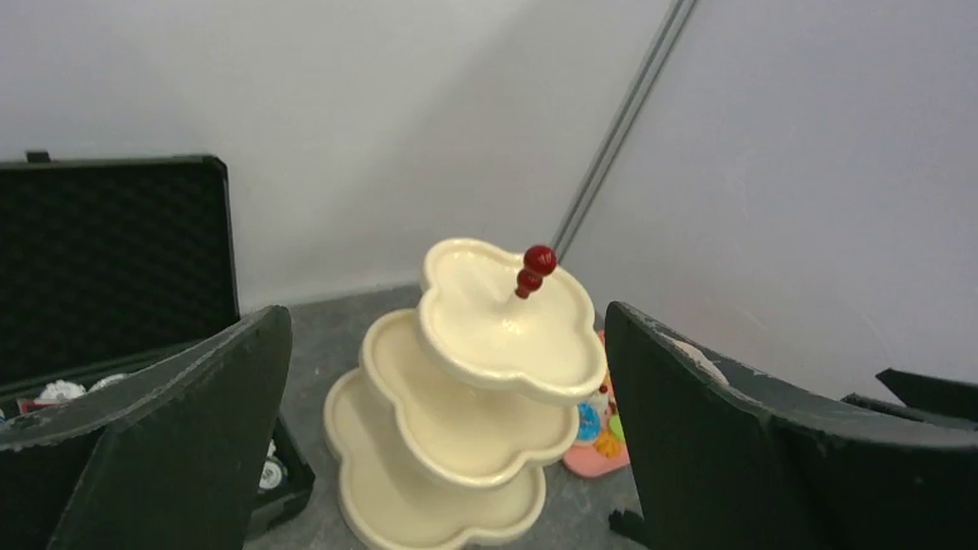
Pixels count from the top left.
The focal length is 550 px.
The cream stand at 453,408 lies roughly 42 cm from the fingertips.
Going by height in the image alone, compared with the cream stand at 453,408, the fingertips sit higher.
